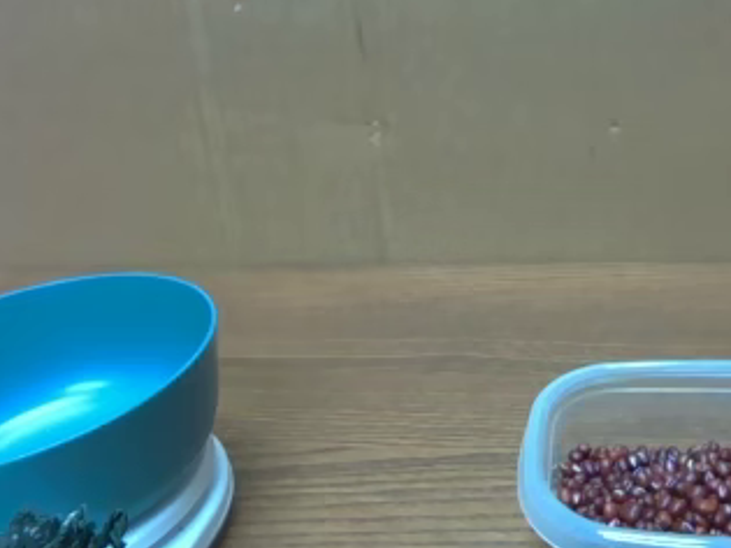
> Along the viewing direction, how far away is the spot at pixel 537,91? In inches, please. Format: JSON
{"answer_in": 22.5}
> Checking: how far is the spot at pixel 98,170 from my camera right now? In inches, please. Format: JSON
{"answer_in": 28.0}
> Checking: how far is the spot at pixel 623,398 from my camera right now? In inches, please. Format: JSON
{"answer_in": 13.0}
